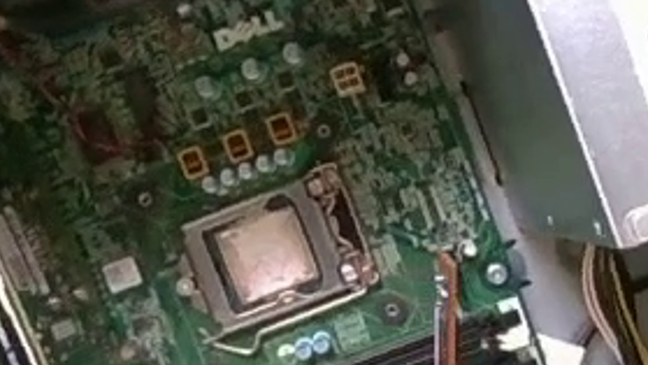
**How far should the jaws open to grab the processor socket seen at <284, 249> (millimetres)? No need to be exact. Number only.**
66

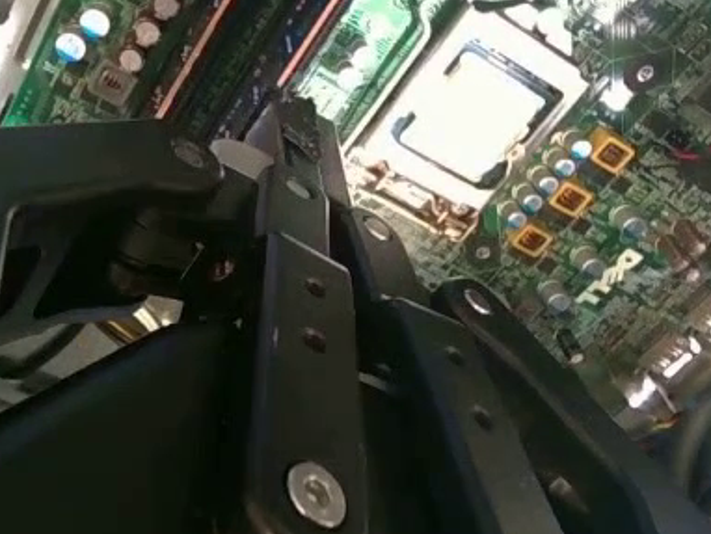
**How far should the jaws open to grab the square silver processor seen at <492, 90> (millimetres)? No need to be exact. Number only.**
55

